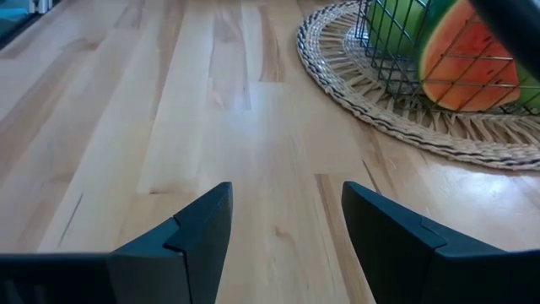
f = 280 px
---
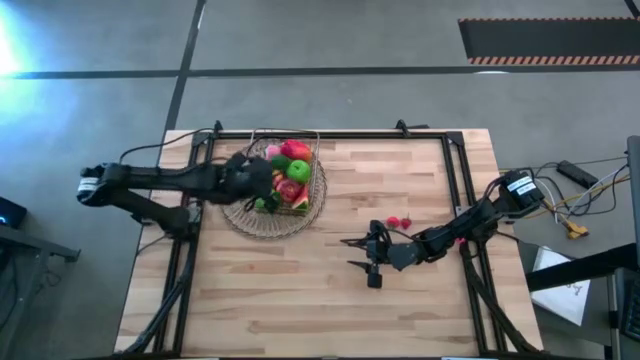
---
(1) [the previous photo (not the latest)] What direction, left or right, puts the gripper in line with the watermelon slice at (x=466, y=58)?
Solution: right
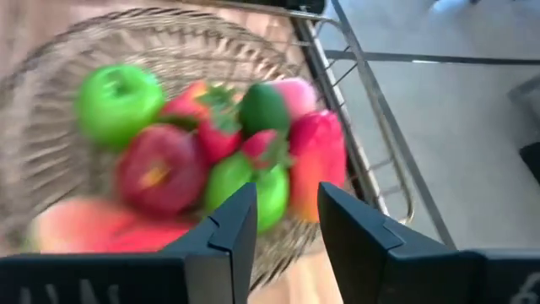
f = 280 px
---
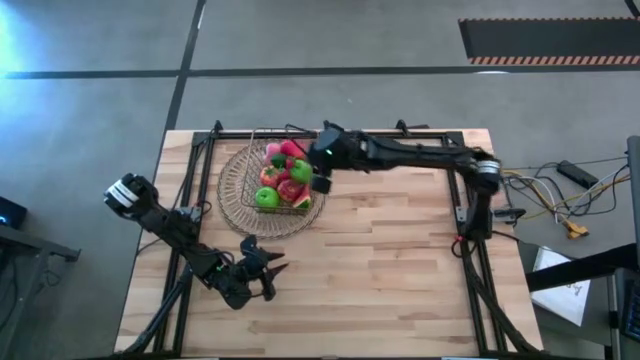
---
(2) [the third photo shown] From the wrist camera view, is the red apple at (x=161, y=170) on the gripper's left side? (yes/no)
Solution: yes
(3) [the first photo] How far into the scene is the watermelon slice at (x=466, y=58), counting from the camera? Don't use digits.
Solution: twenty-two centimetres
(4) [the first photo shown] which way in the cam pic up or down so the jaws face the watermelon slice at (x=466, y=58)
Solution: up
